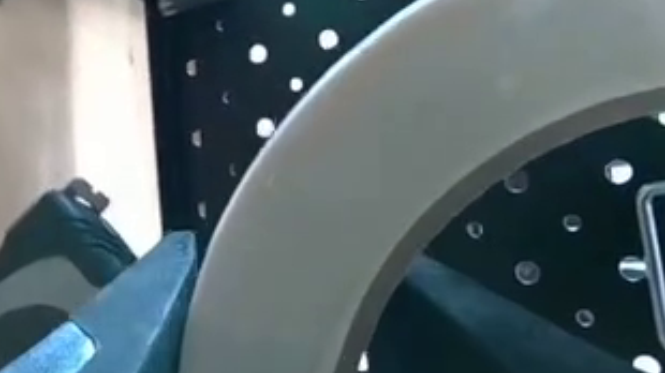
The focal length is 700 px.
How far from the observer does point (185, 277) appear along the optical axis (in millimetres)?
85

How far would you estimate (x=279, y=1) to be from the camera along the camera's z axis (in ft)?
0.746

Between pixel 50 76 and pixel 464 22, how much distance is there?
0.577 ft

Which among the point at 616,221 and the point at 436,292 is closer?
the point at 436,292

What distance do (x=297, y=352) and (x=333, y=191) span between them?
0.72 inches

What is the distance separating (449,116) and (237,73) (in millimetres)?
166

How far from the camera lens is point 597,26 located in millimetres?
75

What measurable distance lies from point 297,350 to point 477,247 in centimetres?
13.8

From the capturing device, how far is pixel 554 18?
7.5cm

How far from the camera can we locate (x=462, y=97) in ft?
0.249

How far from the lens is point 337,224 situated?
77 millimetres

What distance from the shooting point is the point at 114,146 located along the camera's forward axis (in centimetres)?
24.8

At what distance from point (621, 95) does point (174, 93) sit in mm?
187

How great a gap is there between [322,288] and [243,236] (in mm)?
10

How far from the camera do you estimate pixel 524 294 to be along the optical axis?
0.205 meters

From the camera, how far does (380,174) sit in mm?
77

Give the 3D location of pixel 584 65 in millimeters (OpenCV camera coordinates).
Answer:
(25, -13, 75)

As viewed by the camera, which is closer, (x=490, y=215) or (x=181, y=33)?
(x=490, y=215)

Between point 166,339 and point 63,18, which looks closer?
point 166,339

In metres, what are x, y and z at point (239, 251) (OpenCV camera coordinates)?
(-0.011, 0.007, 0.078)

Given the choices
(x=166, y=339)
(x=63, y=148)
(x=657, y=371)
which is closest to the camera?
(x=166, y=339)

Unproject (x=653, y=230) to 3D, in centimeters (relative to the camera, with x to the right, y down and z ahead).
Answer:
(8.0, 1.1, 19.2)

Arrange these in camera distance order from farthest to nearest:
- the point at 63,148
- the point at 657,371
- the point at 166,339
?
1. the point at 63,148
2. the point at 657,371
3. the point at 166,339
